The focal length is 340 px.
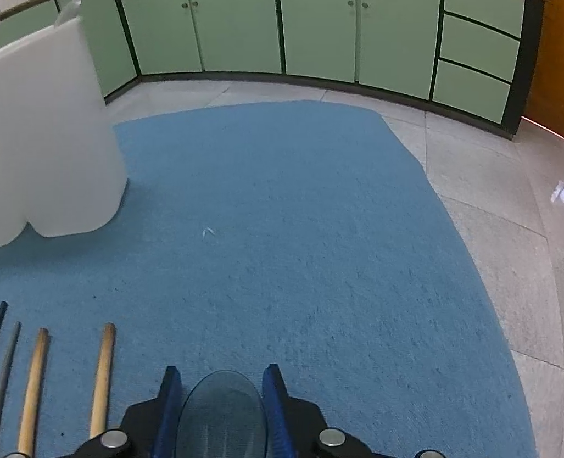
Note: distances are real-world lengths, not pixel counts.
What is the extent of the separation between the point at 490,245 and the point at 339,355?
96.6 cm

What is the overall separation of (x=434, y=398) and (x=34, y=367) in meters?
0.180

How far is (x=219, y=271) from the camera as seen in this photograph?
16.3 centimetres

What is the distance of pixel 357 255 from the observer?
0.559ft

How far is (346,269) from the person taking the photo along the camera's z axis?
6.44 inches

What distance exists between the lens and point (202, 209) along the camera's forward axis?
0.641 ft

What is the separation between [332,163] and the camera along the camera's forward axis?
0.752 ft

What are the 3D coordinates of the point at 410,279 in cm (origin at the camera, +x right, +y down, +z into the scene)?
(6.5, 2.3, 16.0)

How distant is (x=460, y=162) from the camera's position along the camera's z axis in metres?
1.185

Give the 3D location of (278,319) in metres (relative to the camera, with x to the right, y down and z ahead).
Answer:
(-0.001, 0.039, 0.144)

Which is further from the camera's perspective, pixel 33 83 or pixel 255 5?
pixel 255 5

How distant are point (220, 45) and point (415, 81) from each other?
992 millimetres

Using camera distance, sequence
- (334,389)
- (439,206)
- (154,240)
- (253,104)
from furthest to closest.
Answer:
(253,104), (439,206), (154,240), (334,389)

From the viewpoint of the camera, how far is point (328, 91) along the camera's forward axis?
1.594 metres

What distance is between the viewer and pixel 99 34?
146.2 centimetres

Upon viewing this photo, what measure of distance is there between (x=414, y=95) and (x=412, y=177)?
149.5cm

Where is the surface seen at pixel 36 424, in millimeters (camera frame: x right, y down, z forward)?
(-106, 83, 100)

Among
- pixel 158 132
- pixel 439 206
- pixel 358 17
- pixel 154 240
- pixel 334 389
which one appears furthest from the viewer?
pixel 358 17

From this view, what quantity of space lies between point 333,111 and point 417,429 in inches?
10.18

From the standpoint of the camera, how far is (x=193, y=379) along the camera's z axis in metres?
0.122

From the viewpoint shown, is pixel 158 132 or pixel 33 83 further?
pixel 158 132

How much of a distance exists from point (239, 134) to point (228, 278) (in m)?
0.141

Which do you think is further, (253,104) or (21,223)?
(253,104)
